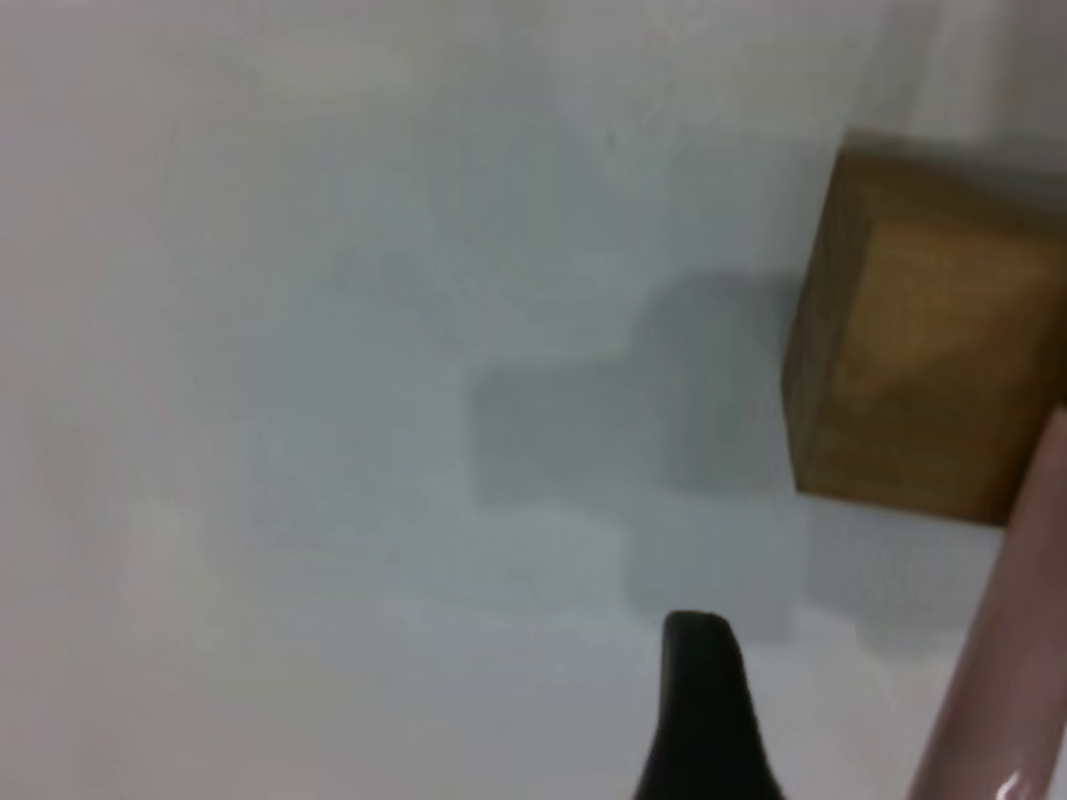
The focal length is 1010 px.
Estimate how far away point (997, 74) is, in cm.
12.2
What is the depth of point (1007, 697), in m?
0.111
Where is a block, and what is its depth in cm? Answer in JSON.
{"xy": [924, 375], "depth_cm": 10.8}
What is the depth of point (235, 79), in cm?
13.7
